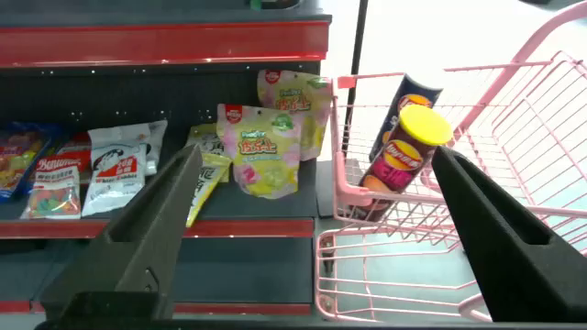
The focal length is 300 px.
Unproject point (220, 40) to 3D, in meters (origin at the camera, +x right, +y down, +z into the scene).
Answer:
(-0.076, -0.136, 0.326)

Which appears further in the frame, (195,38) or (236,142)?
(236,142)

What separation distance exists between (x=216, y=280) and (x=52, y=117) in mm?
664

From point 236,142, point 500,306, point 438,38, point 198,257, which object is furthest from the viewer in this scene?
point 438,38

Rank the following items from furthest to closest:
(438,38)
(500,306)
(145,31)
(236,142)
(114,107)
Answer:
(438,38) > (114,107) > (236,142) > (145,31) > (500,306)

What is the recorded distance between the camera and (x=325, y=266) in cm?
105.1

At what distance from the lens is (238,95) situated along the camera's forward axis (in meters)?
0.761

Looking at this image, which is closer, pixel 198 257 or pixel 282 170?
pixel 282 170

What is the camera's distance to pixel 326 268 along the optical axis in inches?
41.20

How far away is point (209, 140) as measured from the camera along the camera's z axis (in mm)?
771

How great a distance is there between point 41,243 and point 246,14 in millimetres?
1168

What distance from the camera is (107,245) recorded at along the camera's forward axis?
0.241 feet

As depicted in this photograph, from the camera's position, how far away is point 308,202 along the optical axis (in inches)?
26.16

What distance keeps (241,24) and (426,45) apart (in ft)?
7.664

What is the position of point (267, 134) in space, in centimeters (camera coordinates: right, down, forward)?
(-4.5, -6.0, 57.8)

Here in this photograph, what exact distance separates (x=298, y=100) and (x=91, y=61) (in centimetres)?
41.6

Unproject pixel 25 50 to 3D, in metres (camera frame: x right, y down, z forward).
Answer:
(-0.293, -0.127, 0.332)

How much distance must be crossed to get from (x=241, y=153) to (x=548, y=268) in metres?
0.569

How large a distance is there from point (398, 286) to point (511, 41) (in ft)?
7.356

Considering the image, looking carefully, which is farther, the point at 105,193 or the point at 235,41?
the point at 105,193

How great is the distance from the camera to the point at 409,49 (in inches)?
87.03

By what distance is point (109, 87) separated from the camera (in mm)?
749

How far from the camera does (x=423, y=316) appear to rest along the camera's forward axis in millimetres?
996
